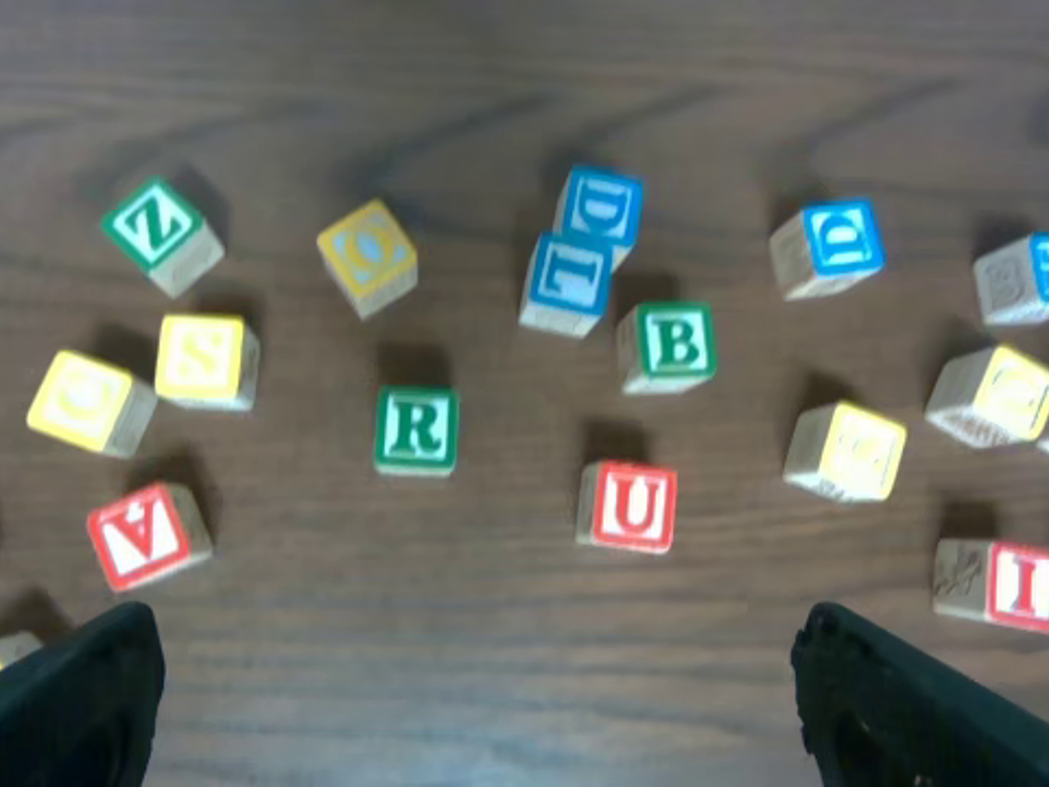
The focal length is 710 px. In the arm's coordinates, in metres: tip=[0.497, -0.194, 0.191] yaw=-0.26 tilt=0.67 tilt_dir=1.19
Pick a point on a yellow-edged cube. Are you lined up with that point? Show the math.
Yellow-edged cube: pixel (90, 407)
Going straight down, the gripper lands at: (423, 578)
Offset right in the picture ≈ -0.123 m
Offset up in the picture ≈ 0.060 m
Picture right, in the arm's axes = (cos(yaw), sin(yaw)) = (cos(-0.26), sin(-0.26)) = (0.966, -0.257)
Picture up, in the arm's axes = (-sin(yaw), cos(yaw)) = (0.257, 0.966)
Move = offset right · picture right + offset up · picture up = -0.123 · (0.966, -0.257) + 0.060 · (0.257, 0.966) = (-0.103, 0.090) m
Target = tip + move = (0.497, -0.194) + (-0.103, 0.090) = (0.394, -0.104) m
Length of the move = √((-0.103)² + 0.090²) = 0.137 m
Lined up (within 0.02 m)? 0.137 ≥ 0.02, so no
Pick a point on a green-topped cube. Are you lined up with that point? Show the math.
Green-topped cube: pixel (416, 416)
Going straight down, the gripper lands at: (423, 578)
Offset right in the picture ≈ -0.006 m
Offset up in the picture ≈ 0.060 m
Picture right, in the arm's axes = (cos(yaw), sin(yaw)) = (cos(-0.26), sin(-0.26)) = (0.966, -0.257)
Picture up, in the arm's axes = (-sin(yaw), cos(yaw)) = (0.257, 0.966)
Move = offset right · picture right + offset up · picture up = -0.006 · (0.966, -0.257) + 0.060 · (0.257, 0.966) = (0.010, 0.060) m
Target = tip + move = (0.497, -0.194) + (0.010, 0.060) = (0.507, -0.134) m
Length of the move = √(0.010² + 0.060²) = 0.061 m
Lined up (within 0.02 m)? 0.061 ≥ 0.02, so no
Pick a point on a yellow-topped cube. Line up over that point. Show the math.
Yellow-topped cube: pixel (363, 243)
Going straight down, the gripper lands at: (423, 578)
Offset right in the picture ≈ -0.027 m
Offset up in the picture ≈ 0.126 m
Picture right, in the arm's axes = (cos(yaw), sin(yaw)) = (cos(-0.26), sin(-0.26)) = (0.966, -0.257)
Picture up, in the arm's axes = (-sin(yaw), cos(yaw)) = (0.257, 0.966)
Move = offset right · picture right + offset up · picture up = -0.027 · (0.966, -0.257) + 0.126 · (0.257, 0.966) = (0.006, 0.129) m
Target = tip + move = (0.497, -0.194) + (0.006, 0.129) = (0.503, -0.065) m
Length of the move = √(0.006² + 0.129²) = 0.129 m
Lined up already (within 0.02 m)? 0.129 ≥ 0.02, so no
